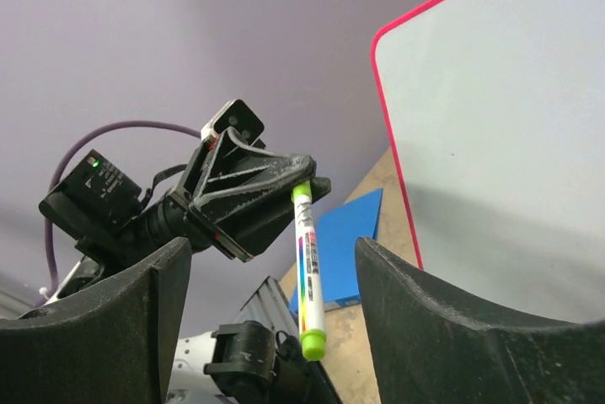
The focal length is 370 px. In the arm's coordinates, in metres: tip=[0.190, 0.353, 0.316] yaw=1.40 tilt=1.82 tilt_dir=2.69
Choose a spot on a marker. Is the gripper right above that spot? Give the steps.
Marker: pixel (313, 334)
Going straight down, the gripper lands at: (312, 274)
Gap right in the picture ≈ -0.005 m
Gap up in the picture ≈ -0.027 m
Picture right, in the arm's axes = (cos(yaw), sin(yaw)) = (cos(1.40), sin(1.40)) = (0.170, 0.985)
Picture up, in the arm's axes = (-sin(yaw), cos(yaw)) = (-0.985, 0.170)
Move = gap right × picture right + gap up × picture up = -0.005 × (0.170, 0.985) + (-0.027) × (-0.985, 0.170) = (0.026, -0.010) m
New position = tip + move = (0.190, 0.353) + (0.026, -0.010) = (0.216, 0.343) m
Length of the move = √(0.026² + (-0.010)²) = 0.028 m
Lined up (within 0.02 m)? 0.028 ≥ 0.02, so no
